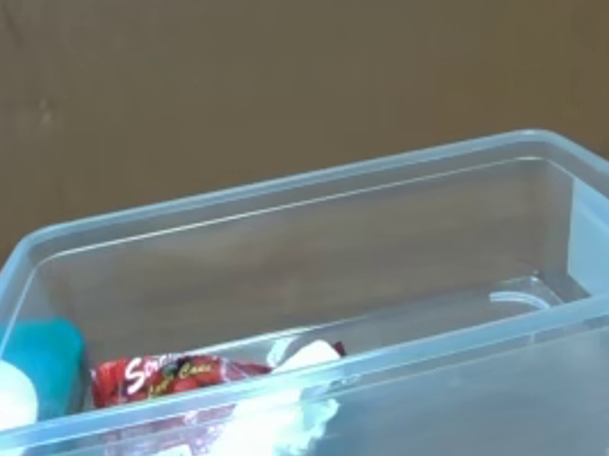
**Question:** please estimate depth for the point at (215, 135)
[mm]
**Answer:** 603

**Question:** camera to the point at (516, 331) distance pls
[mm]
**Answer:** 278

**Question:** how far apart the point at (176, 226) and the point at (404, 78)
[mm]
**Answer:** 257

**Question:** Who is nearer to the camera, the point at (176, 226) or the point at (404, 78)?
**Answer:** point at (176, 226)

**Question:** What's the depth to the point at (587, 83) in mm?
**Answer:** 606

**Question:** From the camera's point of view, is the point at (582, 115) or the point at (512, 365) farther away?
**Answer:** point at (582, 115)

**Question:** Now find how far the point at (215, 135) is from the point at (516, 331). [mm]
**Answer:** 376

